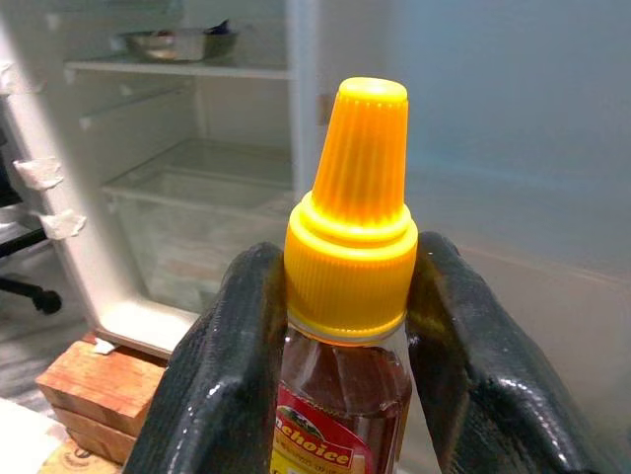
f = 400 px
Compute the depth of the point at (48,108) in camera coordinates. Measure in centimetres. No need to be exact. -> 52 cm
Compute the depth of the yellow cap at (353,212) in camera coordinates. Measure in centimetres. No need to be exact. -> 7 cm
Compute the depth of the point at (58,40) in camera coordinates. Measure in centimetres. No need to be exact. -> 52 cm
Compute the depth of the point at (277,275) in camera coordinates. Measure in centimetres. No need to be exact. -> 8 cm
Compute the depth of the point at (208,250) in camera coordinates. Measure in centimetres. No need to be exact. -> 60 cm
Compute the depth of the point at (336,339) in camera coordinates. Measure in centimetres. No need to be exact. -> 8 cm
